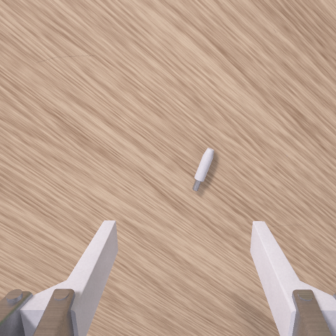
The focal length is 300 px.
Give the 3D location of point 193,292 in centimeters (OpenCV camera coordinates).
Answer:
(2.5, 12.6, 29.7)

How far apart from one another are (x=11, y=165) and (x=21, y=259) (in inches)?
3.72

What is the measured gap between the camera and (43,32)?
22.7 cm

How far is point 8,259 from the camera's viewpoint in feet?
0.961

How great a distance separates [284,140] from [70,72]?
180mm

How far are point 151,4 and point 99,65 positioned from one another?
59mm

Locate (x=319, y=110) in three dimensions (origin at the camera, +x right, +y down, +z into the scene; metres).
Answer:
(0.124, -0.047, 0.233)

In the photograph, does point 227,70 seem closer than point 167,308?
Yes

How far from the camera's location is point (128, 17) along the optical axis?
220 millimetres

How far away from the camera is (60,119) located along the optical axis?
9.73 inches

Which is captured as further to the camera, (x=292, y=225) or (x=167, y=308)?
(x=167, y=308)

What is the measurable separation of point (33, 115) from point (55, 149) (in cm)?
3.2

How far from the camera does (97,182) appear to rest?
26.3 centimetres

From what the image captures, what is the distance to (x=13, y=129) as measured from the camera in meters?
0.251

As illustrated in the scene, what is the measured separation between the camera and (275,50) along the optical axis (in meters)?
0.221

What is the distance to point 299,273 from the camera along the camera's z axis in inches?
11.18

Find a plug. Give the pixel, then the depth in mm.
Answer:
[203,168], 245 mm

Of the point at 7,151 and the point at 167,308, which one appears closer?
the point at 7,151
